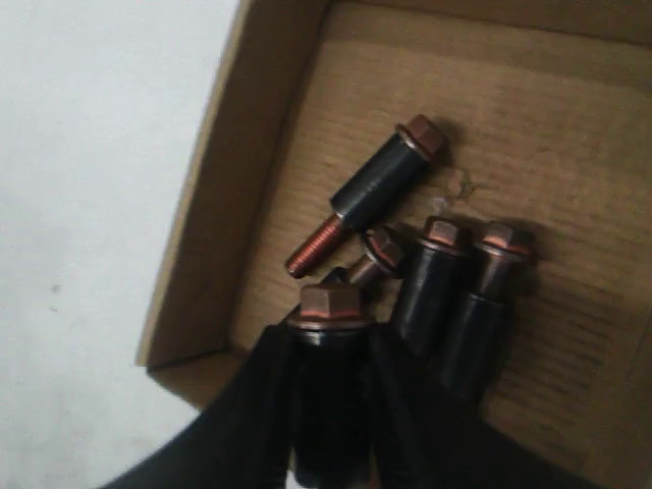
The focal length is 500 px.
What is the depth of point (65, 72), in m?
0.257
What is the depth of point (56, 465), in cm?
24.3
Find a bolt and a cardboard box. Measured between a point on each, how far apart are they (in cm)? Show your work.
Bolt: pixel (403, 157), depth ≈ 16.2 cm
Cardboard box: pixel (537, 86), depth ≈ 16.2 cm
Offset across the image ≈ 4.9 cm
Depth offset = 16.2 − 16.2 = 0.0 cm
Straight-line distance = √(offset across the image² + depth offset²) = √(4.9² + 0.0²) = 4.9 cm
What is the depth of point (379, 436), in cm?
10.2
